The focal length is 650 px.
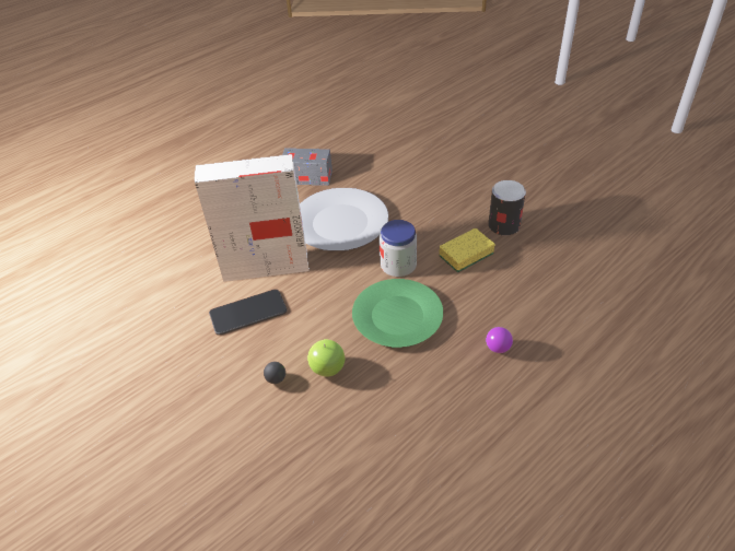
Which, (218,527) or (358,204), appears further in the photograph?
(358,204)

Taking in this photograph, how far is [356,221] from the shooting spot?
61.87 inches

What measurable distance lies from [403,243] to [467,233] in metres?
0.193

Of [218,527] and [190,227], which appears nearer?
[218,527]

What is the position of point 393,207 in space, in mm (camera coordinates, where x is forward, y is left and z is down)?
(1609, -63, -168)

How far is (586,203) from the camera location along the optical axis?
158.4 centimetres

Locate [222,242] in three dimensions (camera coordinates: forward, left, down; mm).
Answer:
(1370, 305, -70)

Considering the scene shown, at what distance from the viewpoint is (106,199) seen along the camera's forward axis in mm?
1685

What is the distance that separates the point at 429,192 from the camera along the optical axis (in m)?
1.642

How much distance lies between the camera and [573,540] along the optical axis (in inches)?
40.10

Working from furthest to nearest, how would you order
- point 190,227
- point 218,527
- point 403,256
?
point 190,227, point 403,256, point 218,527

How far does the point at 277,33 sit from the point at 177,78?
0.419m

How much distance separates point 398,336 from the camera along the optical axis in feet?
4.308

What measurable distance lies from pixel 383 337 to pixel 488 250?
13.06 inches

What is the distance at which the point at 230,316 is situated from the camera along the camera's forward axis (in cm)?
136.8

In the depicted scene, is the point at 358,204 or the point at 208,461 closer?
the point at 208,461

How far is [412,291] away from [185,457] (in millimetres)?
563

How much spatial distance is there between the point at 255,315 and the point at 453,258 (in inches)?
17.48

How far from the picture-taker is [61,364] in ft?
4.292

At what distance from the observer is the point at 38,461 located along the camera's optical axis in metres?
1.155

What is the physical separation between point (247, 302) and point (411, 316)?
0.352 m

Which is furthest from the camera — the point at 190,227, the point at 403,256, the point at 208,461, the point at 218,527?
the point at 190,227

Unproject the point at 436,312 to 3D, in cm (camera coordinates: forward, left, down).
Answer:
(134.4, -14.3, 7.5)
